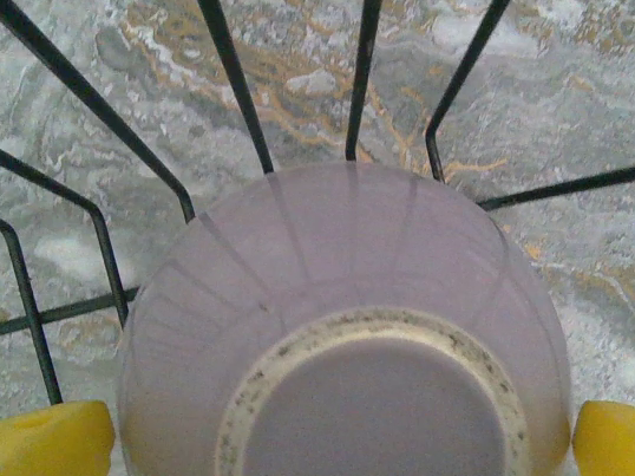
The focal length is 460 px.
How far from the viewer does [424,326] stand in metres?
0.074

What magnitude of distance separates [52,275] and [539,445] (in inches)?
6.01

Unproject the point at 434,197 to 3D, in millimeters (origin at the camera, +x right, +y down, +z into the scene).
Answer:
(24, -8, 93)

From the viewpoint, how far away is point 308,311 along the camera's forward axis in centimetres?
7.4

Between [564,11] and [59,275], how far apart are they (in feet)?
0.654

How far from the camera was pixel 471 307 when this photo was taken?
78 mm

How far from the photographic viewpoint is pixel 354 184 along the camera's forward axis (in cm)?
9.1

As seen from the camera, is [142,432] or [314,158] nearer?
[142,432]

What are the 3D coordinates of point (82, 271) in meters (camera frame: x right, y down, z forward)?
(-0.079, 0.011, 0.158)

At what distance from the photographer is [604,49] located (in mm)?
165

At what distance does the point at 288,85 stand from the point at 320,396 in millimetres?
117

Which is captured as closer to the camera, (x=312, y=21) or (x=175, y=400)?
(x=175, y=400)

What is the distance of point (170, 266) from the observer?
0.293ft

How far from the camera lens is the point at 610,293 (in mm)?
167

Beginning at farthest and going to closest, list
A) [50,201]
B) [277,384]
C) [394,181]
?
[50,201], [394,181], [277,384]

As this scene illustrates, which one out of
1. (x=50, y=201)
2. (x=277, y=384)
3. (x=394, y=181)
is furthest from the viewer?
(x=50, y=201)

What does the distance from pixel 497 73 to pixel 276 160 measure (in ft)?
0.276

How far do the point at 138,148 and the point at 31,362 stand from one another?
0.081 metres

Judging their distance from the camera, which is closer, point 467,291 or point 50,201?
point 467,291

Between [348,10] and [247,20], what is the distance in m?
0.035

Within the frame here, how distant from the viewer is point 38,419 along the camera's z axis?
0.268 ft

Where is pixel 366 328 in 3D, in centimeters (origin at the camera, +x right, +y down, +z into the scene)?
(0.8, 1.4, 7.3)

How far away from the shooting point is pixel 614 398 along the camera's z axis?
0.167m
